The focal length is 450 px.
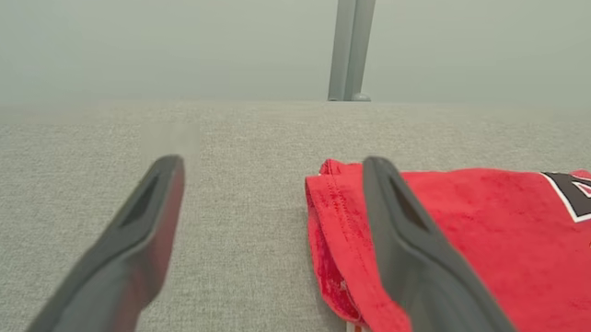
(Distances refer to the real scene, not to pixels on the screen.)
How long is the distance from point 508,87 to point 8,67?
945 mm

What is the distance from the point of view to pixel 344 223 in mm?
282

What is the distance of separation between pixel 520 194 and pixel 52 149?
365 mm

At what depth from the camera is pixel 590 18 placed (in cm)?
86.1

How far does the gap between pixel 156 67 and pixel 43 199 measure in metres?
0.513

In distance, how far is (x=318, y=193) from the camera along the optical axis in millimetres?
297

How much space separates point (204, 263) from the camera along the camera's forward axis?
0.911 feet

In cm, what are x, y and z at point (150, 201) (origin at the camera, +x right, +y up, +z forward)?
(-2.9, -0.7, 8.7)

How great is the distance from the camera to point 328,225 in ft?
0.924

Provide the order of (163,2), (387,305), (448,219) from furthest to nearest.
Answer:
(163,2), (448,219), (387,305)

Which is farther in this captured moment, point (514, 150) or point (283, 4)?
point (283, 4)

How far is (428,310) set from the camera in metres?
0.079

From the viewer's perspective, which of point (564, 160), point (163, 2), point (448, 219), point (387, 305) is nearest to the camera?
point (387, 305)

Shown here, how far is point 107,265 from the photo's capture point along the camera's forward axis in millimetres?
73

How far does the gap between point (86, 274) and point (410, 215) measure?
0.201 ft

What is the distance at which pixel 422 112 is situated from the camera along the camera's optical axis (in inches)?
19.62

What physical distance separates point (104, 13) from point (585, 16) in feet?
2.874

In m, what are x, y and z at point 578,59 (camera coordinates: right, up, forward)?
(0.551, 0.210, 0.901)

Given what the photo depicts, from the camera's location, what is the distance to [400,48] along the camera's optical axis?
2.769 feet

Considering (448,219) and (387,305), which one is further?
(448,219)

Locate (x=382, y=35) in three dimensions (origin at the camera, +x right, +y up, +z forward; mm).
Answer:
(158, 241, 826)

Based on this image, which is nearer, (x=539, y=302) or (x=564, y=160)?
(x=539, y=302)

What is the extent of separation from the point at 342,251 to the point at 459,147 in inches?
8.51
